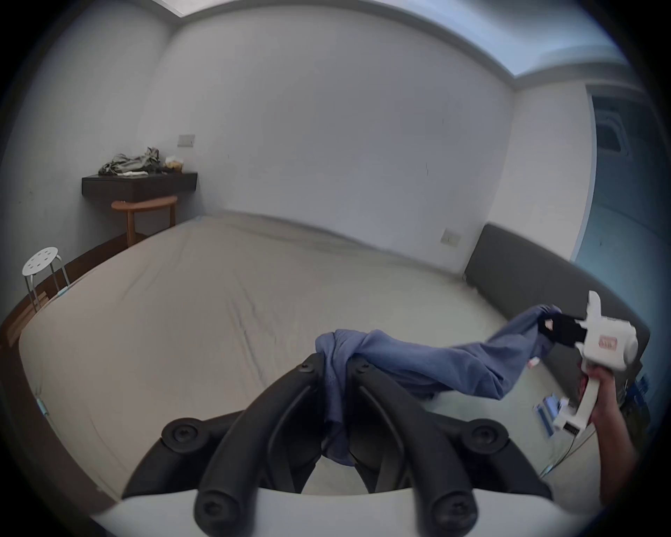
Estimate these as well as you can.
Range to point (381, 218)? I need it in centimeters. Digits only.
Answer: 134.2
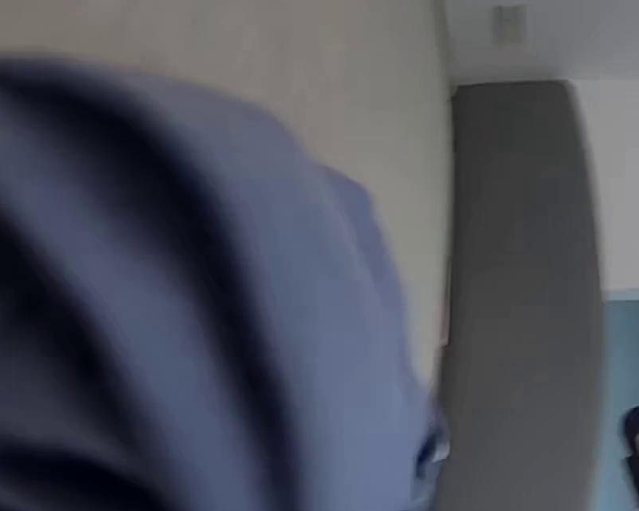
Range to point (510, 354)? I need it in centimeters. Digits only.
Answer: 119.5
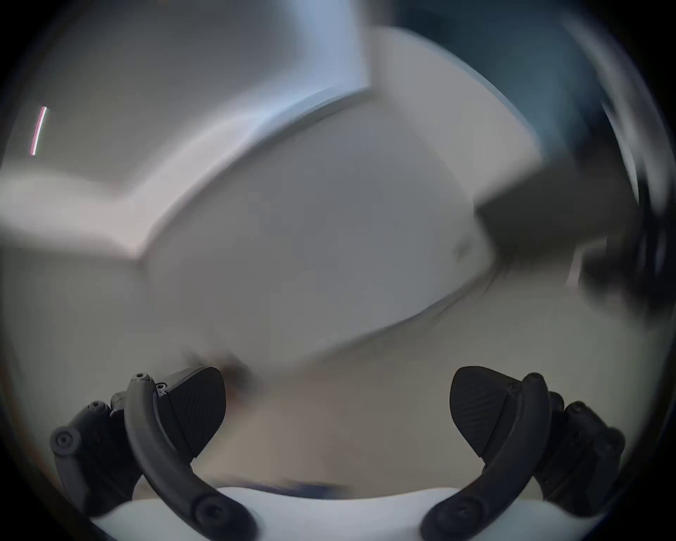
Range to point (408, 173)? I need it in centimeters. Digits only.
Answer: 142.6
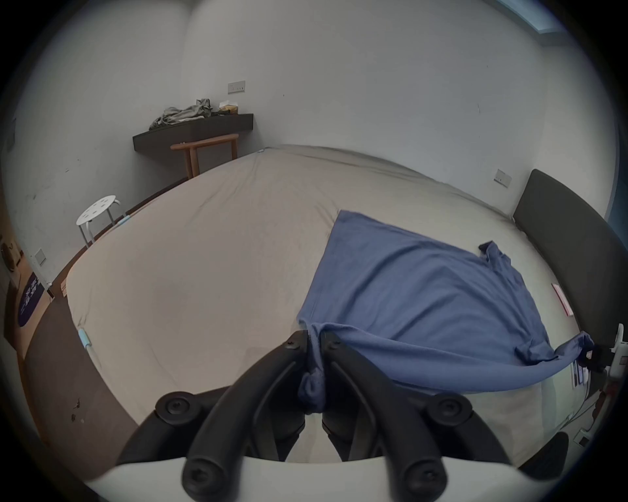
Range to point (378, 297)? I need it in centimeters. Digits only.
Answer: 29.5
